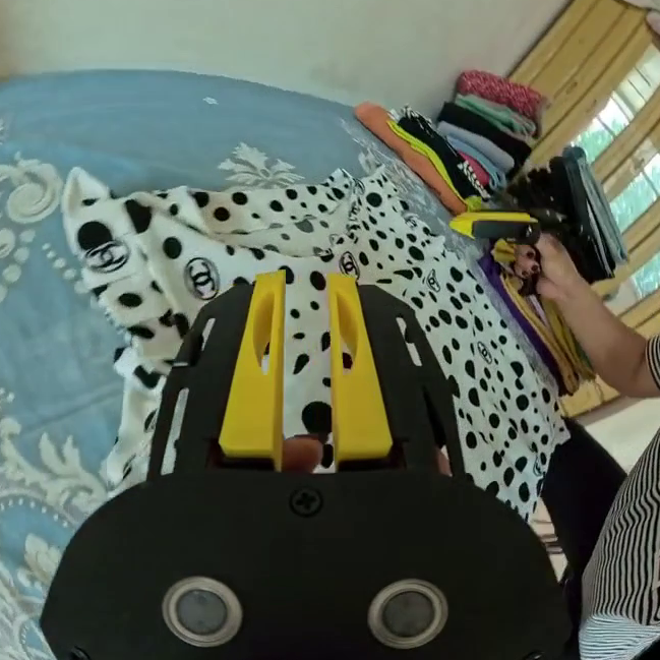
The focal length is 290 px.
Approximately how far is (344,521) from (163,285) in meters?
0.27

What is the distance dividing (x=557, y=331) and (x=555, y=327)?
0.01 metres

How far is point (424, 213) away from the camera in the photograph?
2.216ft

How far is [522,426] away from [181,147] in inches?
30.14

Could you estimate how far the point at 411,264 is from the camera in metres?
0.51

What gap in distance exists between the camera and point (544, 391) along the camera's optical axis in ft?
1.81

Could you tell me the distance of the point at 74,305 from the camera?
20.1cm

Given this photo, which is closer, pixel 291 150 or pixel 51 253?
pixel 51 253

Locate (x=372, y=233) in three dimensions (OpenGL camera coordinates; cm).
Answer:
(8.0, 17.3, -49.7)

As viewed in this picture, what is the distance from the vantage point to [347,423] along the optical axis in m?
0.07

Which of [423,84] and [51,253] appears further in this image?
[423,84]

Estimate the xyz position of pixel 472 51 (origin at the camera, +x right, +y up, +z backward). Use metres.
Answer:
(0.740, 1.293, -0.850)

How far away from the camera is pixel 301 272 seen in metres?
0.35

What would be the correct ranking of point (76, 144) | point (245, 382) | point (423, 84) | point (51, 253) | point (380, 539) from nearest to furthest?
point (380, 539) < point (245, 382) < point (51, 253) < point (76, 144) < point (423, 84)

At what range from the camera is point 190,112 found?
383mm

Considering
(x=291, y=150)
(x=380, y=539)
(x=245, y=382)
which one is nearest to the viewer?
(x=380, y=539)

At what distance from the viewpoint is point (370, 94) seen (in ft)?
2.83

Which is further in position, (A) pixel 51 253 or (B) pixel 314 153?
(B) pixel 314 153

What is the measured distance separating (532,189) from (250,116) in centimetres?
111.8

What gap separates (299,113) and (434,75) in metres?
0.88

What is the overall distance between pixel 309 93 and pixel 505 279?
83.2 centimetres

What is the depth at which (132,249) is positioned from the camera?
9.10 inches

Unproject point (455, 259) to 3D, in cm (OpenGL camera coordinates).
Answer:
(28.2, 14.9, -59.4)
